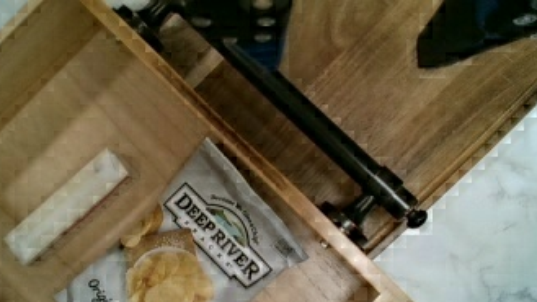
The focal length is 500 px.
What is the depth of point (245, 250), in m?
0.40
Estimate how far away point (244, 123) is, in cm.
45.6
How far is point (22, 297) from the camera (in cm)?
44.4
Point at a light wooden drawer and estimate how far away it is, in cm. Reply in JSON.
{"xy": [59, 105], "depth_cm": 45.7}
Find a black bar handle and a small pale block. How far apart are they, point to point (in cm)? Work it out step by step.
Black bar handle: pixel (306, 123), depth ≈ 38.3 cm
Small pale block: pixel (66, 203), depth ≈ 41.2 cm
Difference in the image plane ≈ 20.3 cm
Depth difference = 41.2 − 38.3 = 2.9 cm
Total distance = √(difference in the image plane² + depth difference²) = √(20.3² + 2.9²) = 20.5 cm
